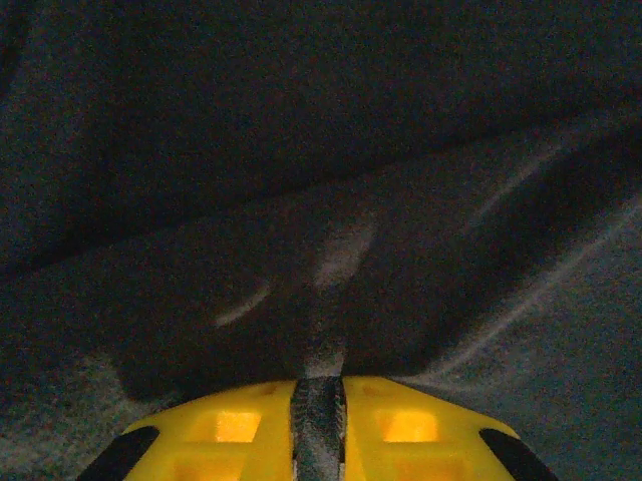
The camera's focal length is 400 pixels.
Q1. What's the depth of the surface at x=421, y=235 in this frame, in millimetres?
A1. about 86 millimetres

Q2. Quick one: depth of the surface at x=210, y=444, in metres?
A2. about 0.059 metres

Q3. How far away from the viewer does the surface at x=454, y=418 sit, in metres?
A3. about 0.067 metres

